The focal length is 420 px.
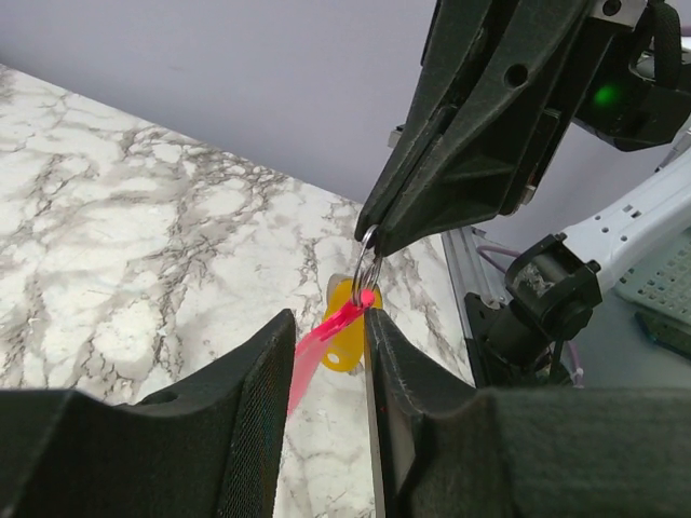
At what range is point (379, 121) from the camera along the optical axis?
2.154ft

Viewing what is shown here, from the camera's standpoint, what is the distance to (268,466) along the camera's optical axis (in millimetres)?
96

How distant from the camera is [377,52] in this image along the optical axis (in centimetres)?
60.4

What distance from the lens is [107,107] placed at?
621 mm

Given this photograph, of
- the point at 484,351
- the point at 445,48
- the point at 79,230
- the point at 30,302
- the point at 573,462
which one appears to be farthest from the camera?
the point at 484,351

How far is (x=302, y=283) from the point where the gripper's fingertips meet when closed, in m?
0.33

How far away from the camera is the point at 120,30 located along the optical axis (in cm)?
61.0

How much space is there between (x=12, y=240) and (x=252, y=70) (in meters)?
0.40

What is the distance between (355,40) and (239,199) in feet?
0.92

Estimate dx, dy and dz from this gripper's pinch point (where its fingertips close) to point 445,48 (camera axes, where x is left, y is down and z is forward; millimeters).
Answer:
(-45, -103, 15)

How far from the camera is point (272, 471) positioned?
0.10 meters

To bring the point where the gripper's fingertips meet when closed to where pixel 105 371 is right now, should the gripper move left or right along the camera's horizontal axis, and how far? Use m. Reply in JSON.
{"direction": "left", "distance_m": 0.171}

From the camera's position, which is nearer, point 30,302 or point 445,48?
point 445,48

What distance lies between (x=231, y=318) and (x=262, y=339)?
0.30 m

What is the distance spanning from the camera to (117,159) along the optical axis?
0.53m

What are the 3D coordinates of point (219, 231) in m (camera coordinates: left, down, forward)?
(0.150, -0.039, 0.491)

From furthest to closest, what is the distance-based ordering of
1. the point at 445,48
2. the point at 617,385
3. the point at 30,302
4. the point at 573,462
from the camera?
the point at 617,385 > the point at 30,302 > the point at 445,48 > the point at 573,462

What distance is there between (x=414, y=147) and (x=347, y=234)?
0.44m

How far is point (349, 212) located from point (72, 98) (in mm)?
430

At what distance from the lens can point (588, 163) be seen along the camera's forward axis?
2.242 feet

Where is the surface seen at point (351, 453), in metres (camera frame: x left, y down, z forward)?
(-0.002, 0.149, 0.332)

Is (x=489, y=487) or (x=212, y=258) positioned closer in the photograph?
(x=489, y=487)

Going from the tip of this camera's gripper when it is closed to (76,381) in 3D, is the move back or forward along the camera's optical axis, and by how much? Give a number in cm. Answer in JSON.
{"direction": "forward", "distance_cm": 14.4}

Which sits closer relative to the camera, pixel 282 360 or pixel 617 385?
pixel 282 360

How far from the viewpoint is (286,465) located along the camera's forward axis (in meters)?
0.30

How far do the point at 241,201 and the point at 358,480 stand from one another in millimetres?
377

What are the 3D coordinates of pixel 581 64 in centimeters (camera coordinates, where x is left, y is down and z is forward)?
(-9.6, -8.3, 17.4)
